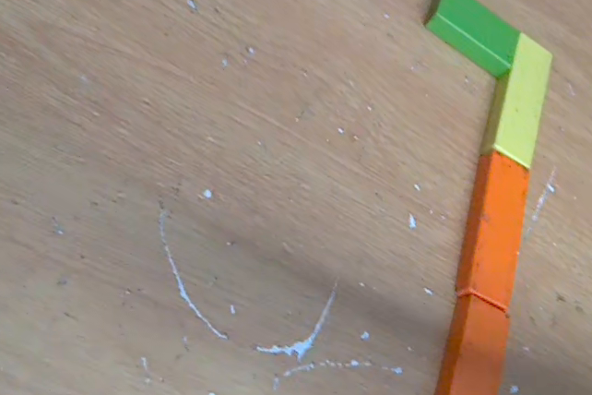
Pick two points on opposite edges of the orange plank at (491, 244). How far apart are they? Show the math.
Real size ≈ 8.5 cm
Edge pixels: (482, 297), (508, 157)
Apparent size = √((508 - 482)² + (297 - 157)²) = 142 px
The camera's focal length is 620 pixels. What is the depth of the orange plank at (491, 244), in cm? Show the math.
Distance = focal length × real size / apparent size = 620 × 8.5 / 142 = 37.1 cm
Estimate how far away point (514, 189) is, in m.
0.376
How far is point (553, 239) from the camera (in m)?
0.397
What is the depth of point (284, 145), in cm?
33.4
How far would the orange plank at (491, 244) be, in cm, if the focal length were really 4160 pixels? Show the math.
Distance = focal length × real size / apparent size = 4160 × 8.5 / 142 = 249.0 cm
